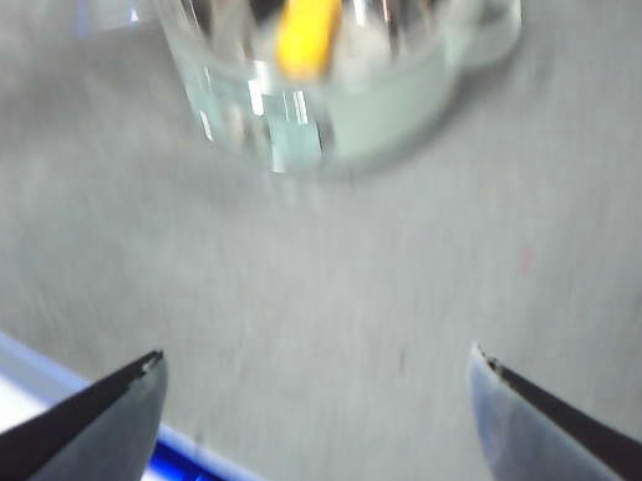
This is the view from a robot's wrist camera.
### Looking at this frame, how far are the fingertips from the pot at pixel (393,97) (metres)?
0.30 m

### In the gripper's frame of reference, is the corn at pixel (310,11) up or down from the jaws' axis, and how much (metres)?
up: 0.09 m

### How far in front of the tool tip does the corn at pixel (310,11) sit along the gripper's pointing direction, ignoring sideways offset (metres)?
0.39 m

### gripper to the corn at pixel (310,11): go left or go right?
left

